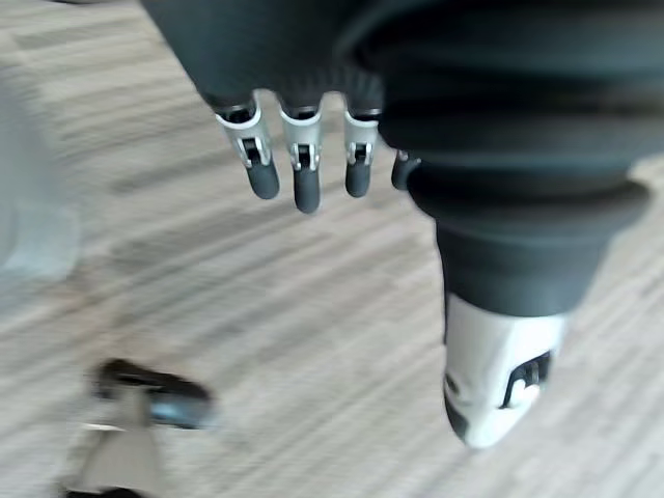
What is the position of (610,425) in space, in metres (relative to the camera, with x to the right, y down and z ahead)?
(0.741, 0.465, 0.870)

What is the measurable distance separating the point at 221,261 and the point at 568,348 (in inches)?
34.37

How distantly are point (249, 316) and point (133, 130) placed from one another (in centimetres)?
34.5

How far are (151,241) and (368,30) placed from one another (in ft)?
1.717

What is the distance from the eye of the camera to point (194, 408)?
49.2 cm

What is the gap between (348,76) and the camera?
7.3cm

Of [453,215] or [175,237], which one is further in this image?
[175,237]

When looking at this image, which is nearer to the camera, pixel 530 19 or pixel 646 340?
pixel 530 19

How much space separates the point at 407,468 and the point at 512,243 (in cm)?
70.8

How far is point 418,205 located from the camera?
73mm

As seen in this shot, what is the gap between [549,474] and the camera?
0.774 meters

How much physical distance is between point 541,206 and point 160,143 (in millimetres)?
577

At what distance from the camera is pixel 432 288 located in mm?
685

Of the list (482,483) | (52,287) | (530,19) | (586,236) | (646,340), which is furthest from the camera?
(646,340)

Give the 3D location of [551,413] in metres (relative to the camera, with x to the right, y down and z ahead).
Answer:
(0.520, 0.388, 0.788)

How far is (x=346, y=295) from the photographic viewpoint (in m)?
0.609

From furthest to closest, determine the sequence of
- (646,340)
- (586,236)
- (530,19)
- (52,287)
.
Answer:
(646,340), (52,287), (586,236), (530,19)

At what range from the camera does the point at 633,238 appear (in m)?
0.972

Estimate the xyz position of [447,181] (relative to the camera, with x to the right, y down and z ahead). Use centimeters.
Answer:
(2.2, -1.6, 6.5)

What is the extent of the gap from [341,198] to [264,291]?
0.233 meters

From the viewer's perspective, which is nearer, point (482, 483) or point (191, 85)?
point (191, 85)

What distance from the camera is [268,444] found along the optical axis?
1.736 ft

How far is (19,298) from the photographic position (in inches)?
16.38
